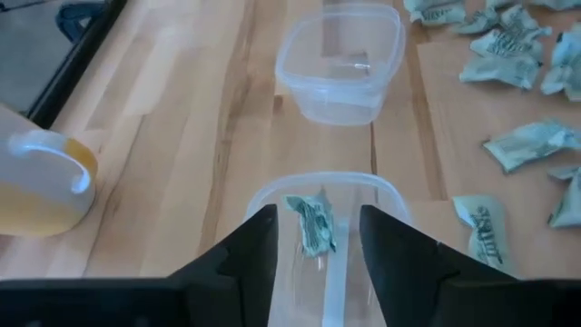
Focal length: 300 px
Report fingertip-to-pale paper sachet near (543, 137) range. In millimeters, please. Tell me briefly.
Estimated at 172 mm.
